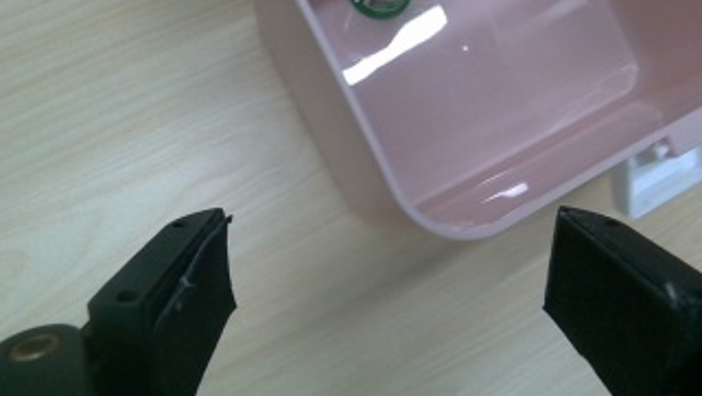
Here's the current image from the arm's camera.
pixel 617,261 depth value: 8.0 cm
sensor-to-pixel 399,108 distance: 27.6 cm
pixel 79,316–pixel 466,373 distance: 21.8 cm
